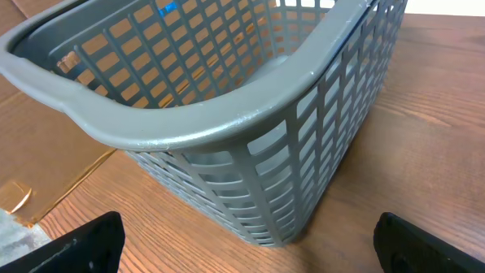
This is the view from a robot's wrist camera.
Out of the spot at pixel column 394, row 13 and the spot at pixel column 90, row 225, closest to the camera is the spot at pixel column 90, row 225.
Comparing how far the spot at pixel column 364, row 108 and the grey basket at column 228, row 126 are from the camera, the farther is the spot at pixel column 364, row 108.
From the spot at pixel column 422, row 187 to the grey basket at column 228, row 126 it is 13.3 inches.
In camera coordinates, the spot at pixel column 452, row 55 has a depth of 18.8 inches.
The z-distance from the camera to the spot at pixel column 98, row 247 is 3.3 inches.
Looking through the camera, the spot at pixel column 329, row 94 is about 7.6 inches away.
